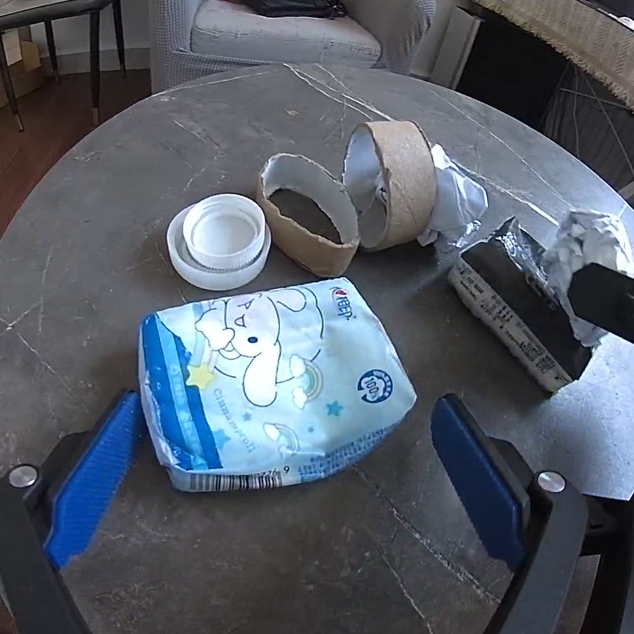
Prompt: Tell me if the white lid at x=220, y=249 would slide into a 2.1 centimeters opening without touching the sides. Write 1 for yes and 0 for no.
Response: 0

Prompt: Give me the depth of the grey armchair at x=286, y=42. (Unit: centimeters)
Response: approximately 83.7 centimeters

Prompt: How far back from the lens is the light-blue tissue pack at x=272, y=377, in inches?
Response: approximately 4.5 inches

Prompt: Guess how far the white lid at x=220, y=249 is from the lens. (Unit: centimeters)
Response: approximately 14.6 centimeters

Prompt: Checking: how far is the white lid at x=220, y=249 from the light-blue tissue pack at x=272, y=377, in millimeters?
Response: approximately 54 millimeters

